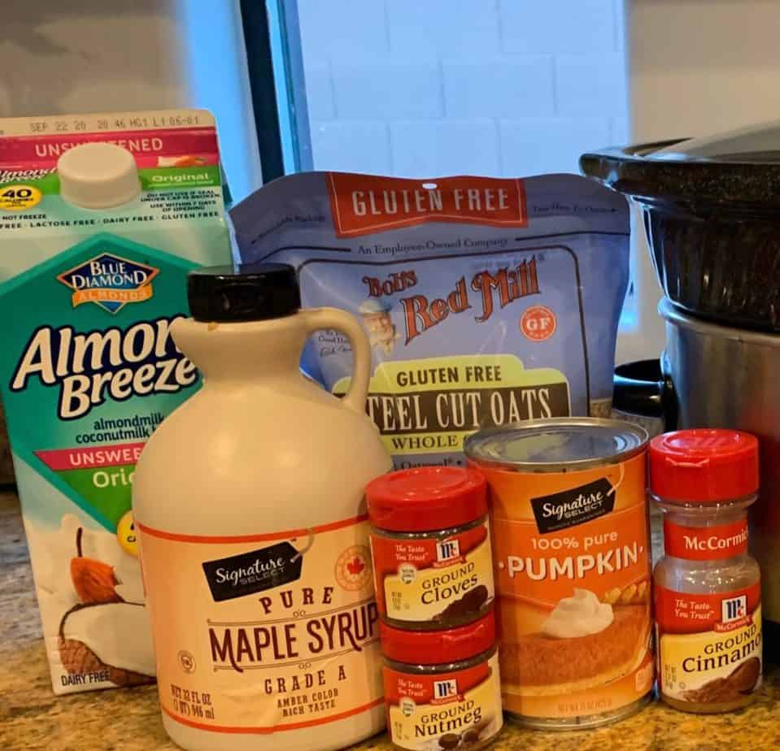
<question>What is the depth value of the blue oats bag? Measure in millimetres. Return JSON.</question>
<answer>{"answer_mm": 770}</answer>
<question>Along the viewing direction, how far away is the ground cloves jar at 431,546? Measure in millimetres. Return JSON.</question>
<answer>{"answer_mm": 630}</answer>
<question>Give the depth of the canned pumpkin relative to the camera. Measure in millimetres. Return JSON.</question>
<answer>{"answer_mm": 649}</answer>
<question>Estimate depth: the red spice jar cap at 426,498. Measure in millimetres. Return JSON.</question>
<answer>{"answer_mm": 625}</answer>
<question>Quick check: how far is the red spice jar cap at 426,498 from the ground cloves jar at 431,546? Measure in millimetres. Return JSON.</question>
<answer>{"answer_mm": 20}</answer>
